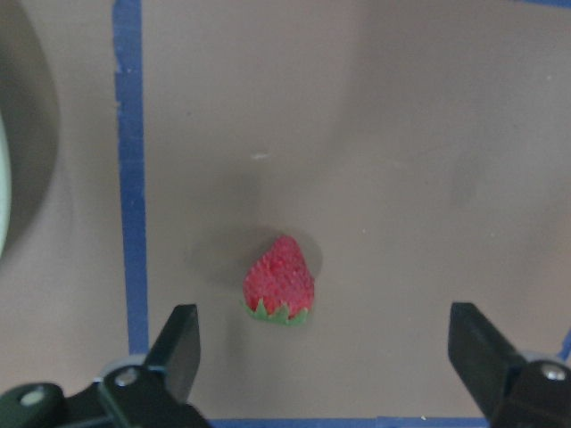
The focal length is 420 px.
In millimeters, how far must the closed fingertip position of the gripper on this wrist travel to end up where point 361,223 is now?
49

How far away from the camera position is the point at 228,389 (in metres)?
0.228

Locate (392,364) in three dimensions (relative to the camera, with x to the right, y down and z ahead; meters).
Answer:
(0.055, 0.084, 0.231)

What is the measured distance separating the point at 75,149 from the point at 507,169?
180 mm

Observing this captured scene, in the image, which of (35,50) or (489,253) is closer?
(35,50)

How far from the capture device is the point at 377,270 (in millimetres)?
201

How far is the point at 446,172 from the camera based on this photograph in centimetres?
18.1

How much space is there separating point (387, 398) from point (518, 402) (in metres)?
0.174

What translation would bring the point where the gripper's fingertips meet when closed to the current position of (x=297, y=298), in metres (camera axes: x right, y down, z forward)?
(-0.009, -0.002, 0.021)

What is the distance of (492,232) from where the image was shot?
0.197m

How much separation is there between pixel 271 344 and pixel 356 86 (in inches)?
5.29

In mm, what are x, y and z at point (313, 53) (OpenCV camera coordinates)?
(8, -59, 155)

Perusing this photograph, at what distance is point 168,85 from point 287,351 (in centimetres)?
14.4

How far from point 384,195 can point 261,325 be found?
89mm

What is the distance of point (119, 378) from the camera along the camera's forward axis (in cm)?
9.7

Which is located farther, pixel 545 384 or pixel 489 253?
pixel 489 253

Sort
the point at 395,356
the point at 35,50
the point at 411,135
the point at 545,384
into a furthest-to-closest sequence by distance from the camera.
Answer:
1. the point at 395,356
2. the point at 411,135
3. the point at 35,50
4. the point at 545,384

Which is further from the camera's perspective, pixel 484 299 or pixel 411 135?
pixel 484 299

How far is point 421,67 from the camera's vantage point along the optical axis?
0.160 meters

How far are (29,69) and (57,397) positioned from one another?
0.114 meters

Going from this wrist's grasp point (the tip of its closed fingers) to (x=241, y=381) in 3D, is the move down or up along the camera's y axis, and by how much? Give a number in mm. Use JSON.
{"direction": "down", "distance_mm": 53}

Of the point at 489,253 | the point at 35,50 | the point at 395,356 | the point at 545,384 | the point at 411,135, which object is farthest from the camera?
the point at 395,356

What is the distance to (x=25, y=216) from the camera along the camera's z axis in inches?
6.72

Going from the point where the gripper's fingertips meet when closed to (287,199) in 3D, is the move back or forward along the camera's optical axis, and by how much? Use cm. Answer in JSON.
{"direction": "forward", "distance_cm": 2.1}

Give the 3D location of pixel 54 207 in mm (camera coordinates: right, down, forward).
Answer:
(-97, -2, 171)

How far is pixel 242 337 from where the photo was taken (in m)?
0.213

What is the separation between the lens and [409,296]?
210 millimetres
